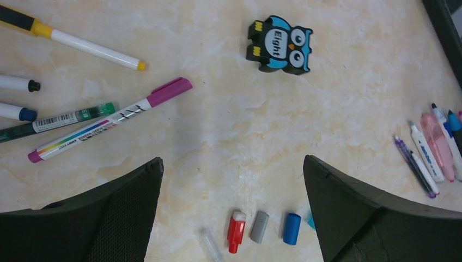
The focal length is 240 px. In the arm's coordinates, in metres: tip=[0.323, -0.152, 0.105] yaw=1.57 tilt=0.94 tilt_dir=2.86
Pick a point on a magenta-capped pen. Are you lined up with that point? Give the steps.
Magenta-capped pen: pixel (180, 84)
Going straight down, the gripper lands at: (202, 151)
Offset right in the picture ≈ -0.024 m
Offset up in the picture ≈ 0.063 m
Picture right, in the arm's axes = (cos(yaw), sin(yaw)) = (cos(1.57), sin(1.57)) = (0.001, 1.000)
Picture up, in the arm's axes = (-sin(yaw), cos(yaw)) = (-1.000, 0.001)
Move = offset right × picture right + offset up × picture up = -0.024 × (0.001, 1.000) + 0.063 × (-1.000, 0.001) = (-0.063, -0.024) m
Target = tip + move = (0.323, -0.152) + (-0.063, -0.024) = (0.260, -0.176) m
Length of the move = √((-0.063)² + (-0.024)²) = 0.067 m
Lined up (within 0.02 m)? 0.067 ≥ 0.02, so no
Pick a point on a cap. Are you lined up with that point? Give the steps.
Cap: pixel (292, 218)
Going straight down, the gripper lands at: (202, 151)
Offset right in the picture ≈ 0.099 m
Offset up in the picture ≈ -0.075 m
Picture right, in the arm's axes = (cos(yaw), sin(yaw)) = (cos(1.57), sin(1.57)) = (0.001, 1.000)
Picture up, in the arm's axes = (-sin(yaw), cos(yaw)) = (-1.000, 0.001)
Move = offset right × picture right + offset up × picture up = 0.099 × (0.001, 1.000) + (-0.075) × (-1.000, 0.001) = (0.075, 0.099) m
Target = tip + move = (0.323, -0.152) + (0.075, 0.099) = (0.398, -0.053) m
Length of the move = √(0.075² + 0.099²) = 0.124 m
Lined up (within 0.02 m)? 0.124 ≥ 0.02, so no
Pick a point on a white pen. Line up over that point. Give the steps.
White pen: pixel (13, 83)
Going straight down, the gripper lands at: (202, 151)
Offset right in the picture ≈ -0.148 m
Offset up in the picture ≈ 0.056 m
Picture right, in the arm's axes = (cos(yaw), sin(yaw)) = (cos(1.57), sin(1.57)) = (0.001, 1.000)
Picture up, in the arm's axes = (-sin(yaw), cos(yaw)) = (-1.000, 0.001)
Move = offset right × picture right + offset up × picture up = -0.148 × (0.001, 1.000) + 0.056 × (-1.000, 0.001) = (-0.056, -0.148) m
Target = tip + move = (0.323, -0.152) + (-0.056, -0.148) = (0.267, -0.300) m
Length of the move = √((-0.056)² + (-0.148)²) = 0.158 m
Lined up already (within 0.02 m)? 0.158 ≥ 0.02, so no
